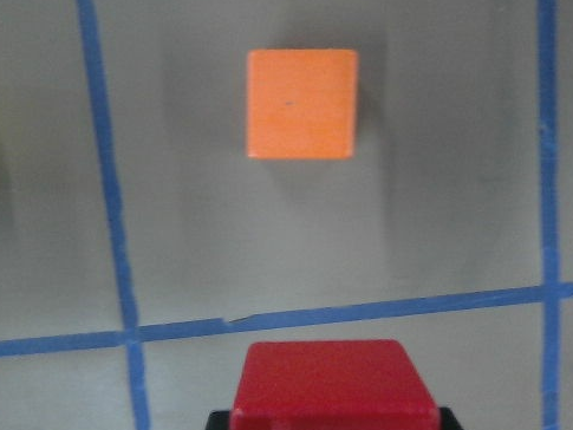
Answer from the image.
**Is the spot at x=151, y=164 nearer than 13 cm to the camera or not?**
no

**Next, the distance between the spot at x=371, y=50 and the spot at x=321, y=25.**
3.0 cm

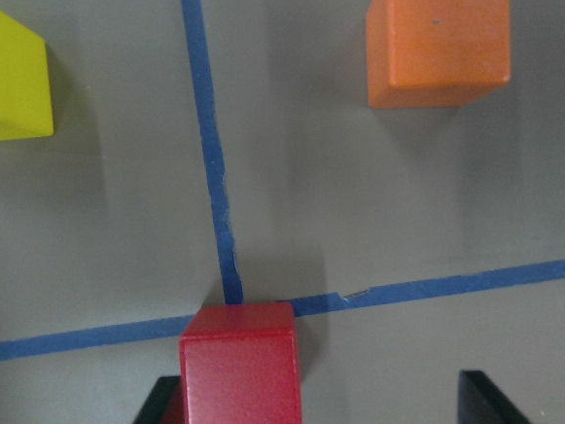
**Is the spot at x=238, y=48 nearer than 10 cm to the camera or not?**
no

**Next, the distance between the spot at x=238, y=48 and the spot at x=448, y=380.**
20.4 cm

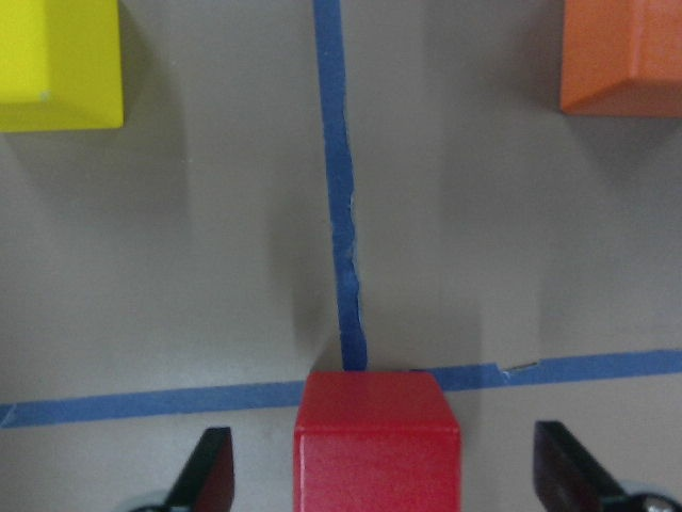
**Is the spot at x=278, y=324 nearer than 26 cm to the camera or not?**
yes

**Next, the distance between the spot at x=441, y=380 and the spot at x=569, y=488.**
7.2 cm

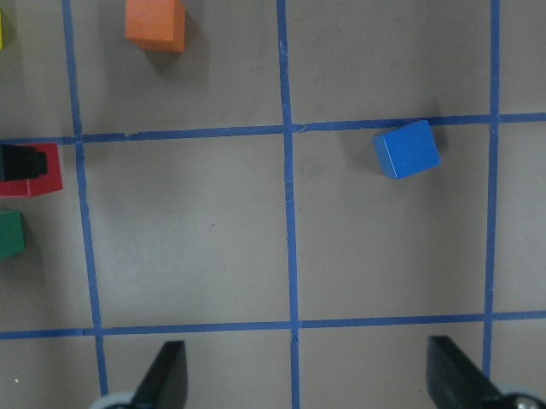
**Is the spot at x=203, y=252 nearer than 80 cm to the camera or not?**
yes

**Next, the distance between the spot at x=403, y=287 and the spot at x=148, y=294.**
31.3 cm

